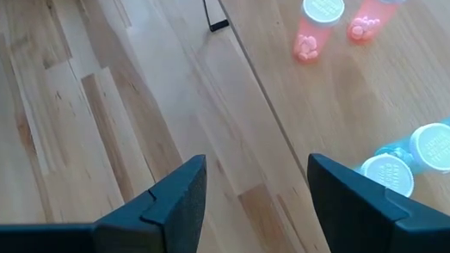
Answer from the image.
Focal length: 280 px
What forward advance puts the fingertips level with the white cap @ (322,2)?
10.9cm.

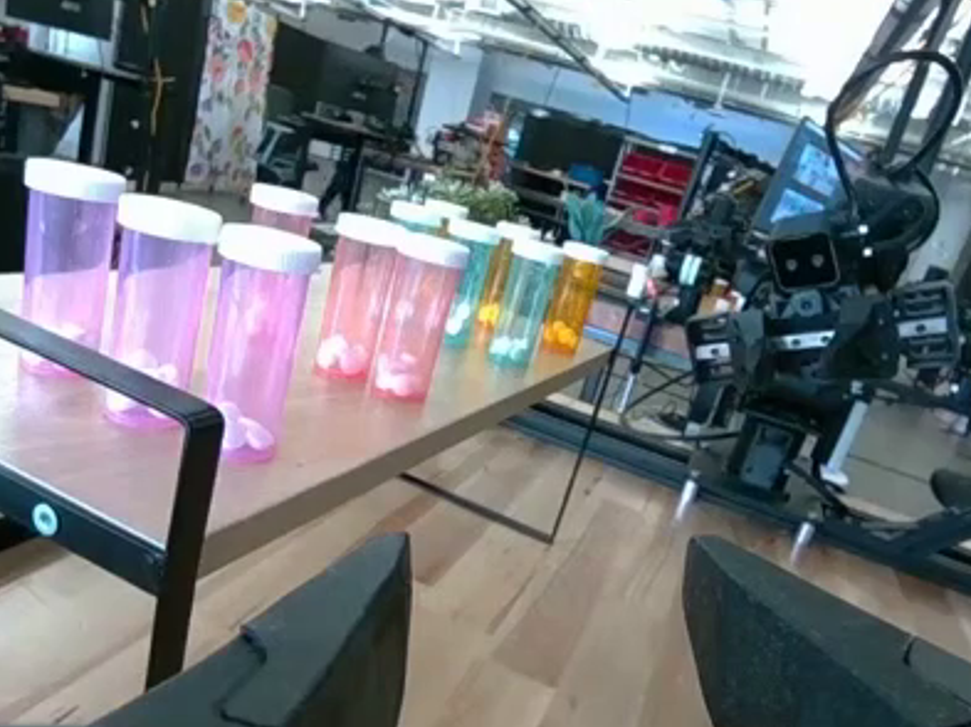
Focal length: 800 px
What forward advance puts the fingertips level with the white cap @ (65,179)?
14.3cm.

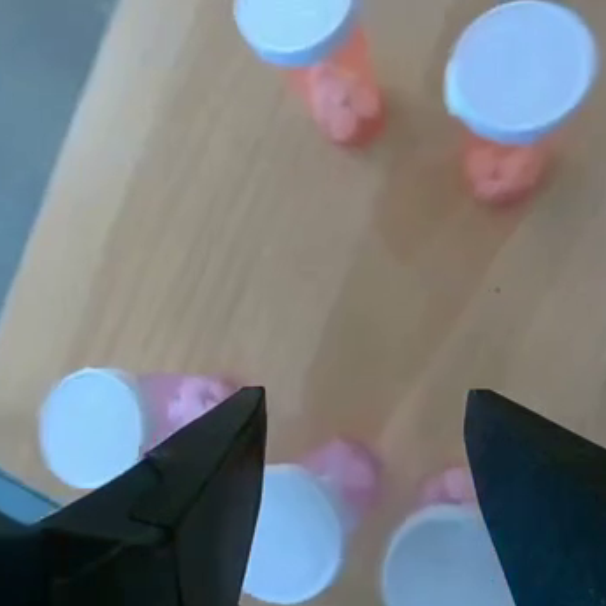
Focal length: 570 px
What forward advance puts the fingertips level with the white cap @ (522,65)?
2.1cm.

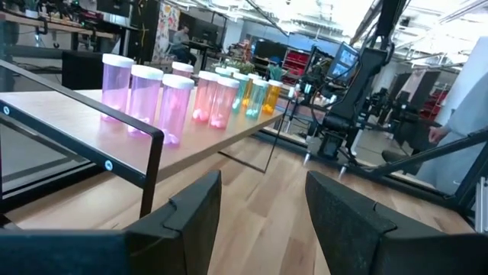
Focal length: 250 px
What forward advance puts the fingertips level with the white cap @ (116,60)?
14.3cm.

